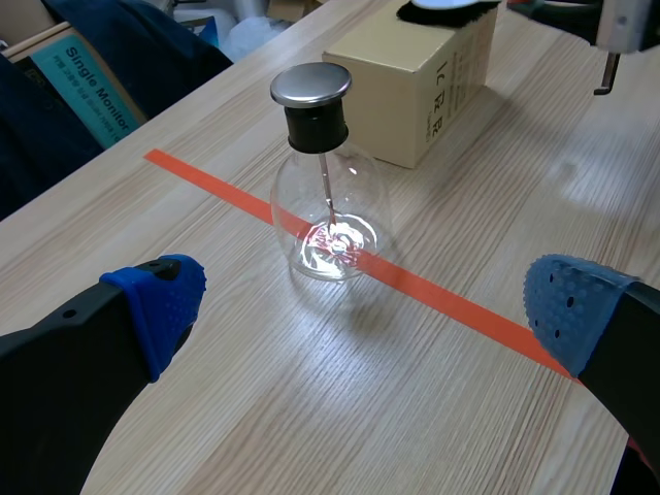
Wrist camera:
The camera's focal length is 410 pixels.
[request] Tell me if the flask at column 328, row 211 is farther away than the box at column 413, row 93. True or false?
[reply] False
